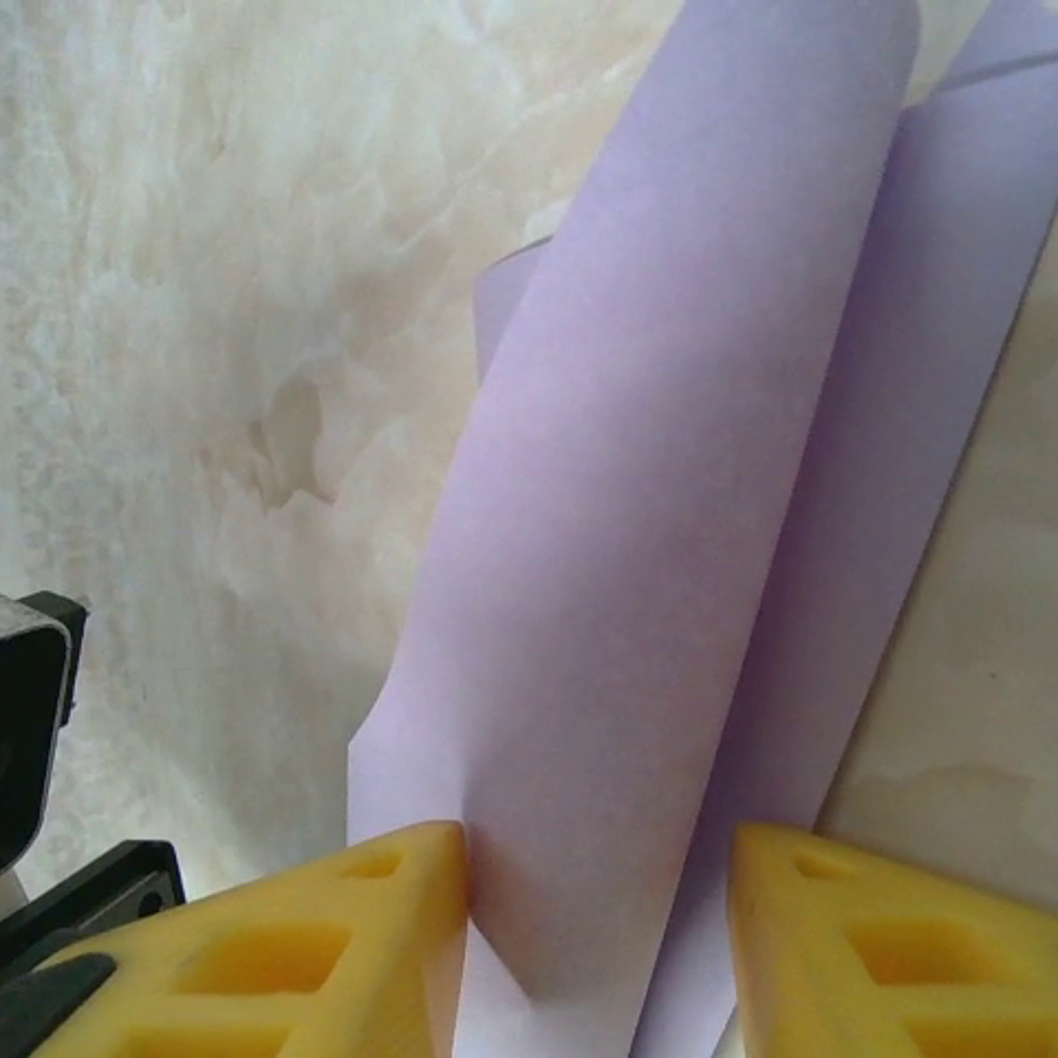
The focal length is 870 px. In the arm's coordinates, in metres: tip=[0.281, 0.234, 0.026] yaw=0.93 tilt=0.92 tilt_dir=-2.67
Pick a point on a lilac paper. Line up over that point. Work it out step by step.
Lilac paper: pixel (547, 715)
Spot straight below the gripper: (601, 866)
Error right in the picture ≈ -0.001 m
Error up in the picture ≈ 0.018 m
Picture right, in the arm's axes = (cos(yaw), sin(yaw)) = (cos(0.93), sin(0.93)) = (0.598, 0.802)
Picture up, in the arm's axes = (-sin(yaw), cos(yaw)) = (-0.802, 0.598)
Move = error right · picture right + error up · picture up = -0.001 · (0.598, 0.802) + 0.018 · (-0.802, 0.598) = (-0.015, 0.010) m
Goal = tip + move = (0.281, 0.234) + (-0.015, 0.010) = (0.266, 0.244) m
Length of the move = √((-0.015)² + 0.010²) = 0.018 m
Lined up before moving (within 0.02 m)? 0.018 < 0.02, so yes
